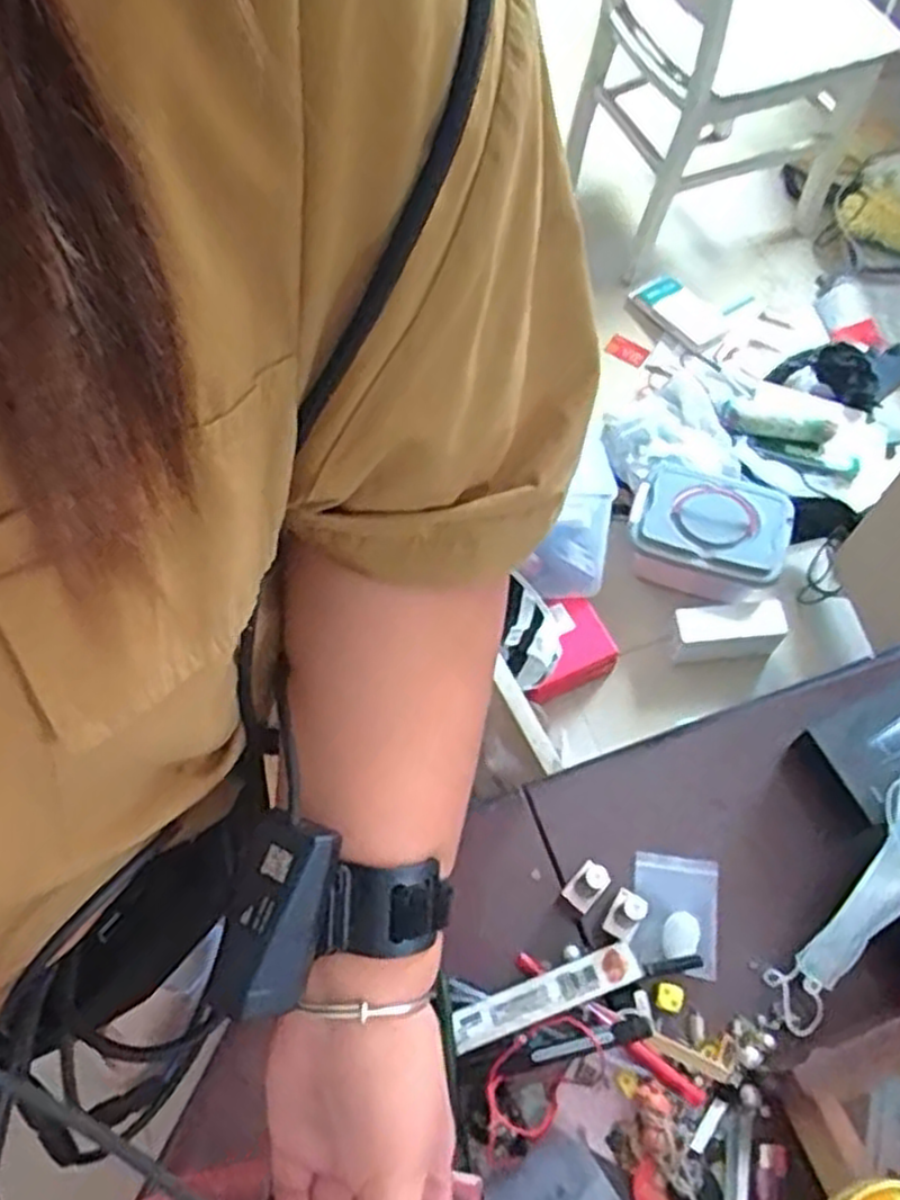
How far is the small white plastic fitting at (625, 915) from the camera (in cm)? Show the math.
Edges: (638, 895), (611, 938)
Physical size ~ 3.4 cm
Size in pixels = sqrt((638 - 611)**2 + (938 - 895)**2) = 51 px
Focal length ~ 840 px
Distance from the camera = focal length * physical size / size in pixels = 840 * 3.4 / 51 = 56.0 cm
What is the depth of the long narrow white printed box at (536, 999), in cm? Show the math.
Edges: (454, 1035), (635, 958)
Physical size ~ 13.3 cm
Size in pixels = sqrt((635 - 454)**2 + (1035 - 958)**2) = 197 px
Distance from the camera = focal length * physical size / size in pixels = 840 * 13.3 / 197 = 56.7 cm
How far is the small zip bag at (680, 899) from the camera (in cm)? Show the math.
Edges: (690, 858), (690, 977)
Physical size ~ 8.6 cm
Size in pixels = 977 - 858 = 119 px
Distance from the camera = focal length * physical size / size in pixels = 840 * 8.6 / 119 = 60.7 cm
